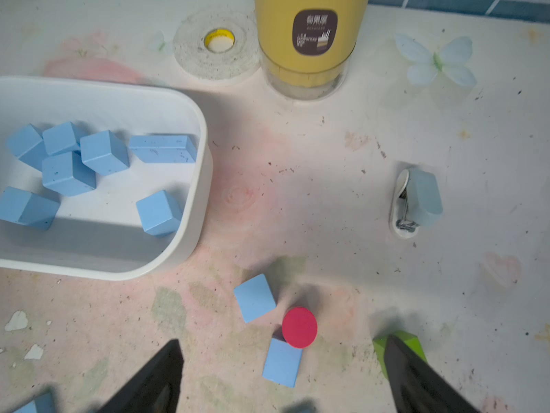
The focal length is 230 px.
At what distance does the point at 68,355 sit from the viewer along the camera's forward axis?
0.712 feet

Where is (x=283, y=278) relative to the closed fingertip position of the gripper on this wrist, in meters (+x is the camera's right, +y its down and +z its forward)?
(0.007, 0.015, 0.141)

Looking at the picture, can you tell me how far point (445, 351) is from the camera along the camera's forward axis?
212 millimetres

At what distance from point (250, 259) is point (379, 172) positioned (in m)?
0.174

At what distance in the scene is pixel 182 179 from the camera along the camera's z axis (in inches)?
10.42

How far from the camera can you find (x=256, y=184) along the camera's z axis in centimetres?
26.5

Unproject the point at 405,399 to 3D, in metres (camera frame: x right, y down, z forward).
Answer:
(0.044, 0.061, 0.076)

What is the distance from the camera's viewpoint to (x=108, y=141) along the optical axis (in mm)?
249

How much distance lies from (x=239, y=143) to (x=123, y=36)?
0.246 m

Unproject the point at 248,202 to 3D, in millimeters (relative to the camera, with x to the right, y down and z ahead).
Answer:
(-30, -3, 259)

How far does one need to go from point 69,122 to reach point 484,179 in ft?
1.543

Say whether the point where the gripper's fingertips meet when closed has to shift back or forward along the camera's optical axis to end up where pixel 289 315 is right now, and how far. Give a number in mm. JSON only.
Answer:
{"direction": "forward", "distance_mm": 102}

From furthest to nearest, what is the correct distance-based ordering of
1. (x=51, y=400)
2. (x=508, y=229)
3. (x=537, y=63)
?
(x=537, y=63) > (x=508, y=229) > (x=51, y=400)

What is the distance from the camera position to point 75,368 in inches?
8.39

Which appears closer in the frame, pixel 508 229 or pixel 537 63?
pixel 508 229

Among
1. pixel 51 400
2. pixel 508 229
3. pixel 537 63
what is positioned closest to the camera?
pixel 51 400

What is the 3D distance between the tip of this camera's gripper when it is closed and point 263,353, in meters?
0.142

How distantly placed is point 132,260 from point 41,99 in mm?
186

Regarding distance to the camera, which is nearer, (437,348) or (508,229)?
(437,348)

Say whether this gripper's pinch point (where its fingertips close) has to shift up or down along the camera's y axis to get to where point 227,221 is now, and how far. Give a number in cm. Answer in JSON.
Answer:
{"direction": "up", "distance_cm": 3.8}

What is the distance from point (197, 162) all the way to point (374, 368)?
0.768ft

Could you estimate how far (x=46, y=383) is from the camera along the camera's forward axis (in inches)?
8.27

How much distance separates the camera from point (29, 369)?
0.702ft

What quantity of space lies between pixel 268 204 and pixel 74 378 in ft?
0.774

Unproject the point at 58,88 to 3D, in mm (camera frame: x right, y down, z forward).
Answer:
(-217, -109, 239)

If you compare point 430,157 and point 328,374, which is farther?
point 430,157

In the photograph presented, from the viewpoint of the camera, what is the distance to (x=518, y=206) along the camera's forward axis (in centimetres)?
25.6
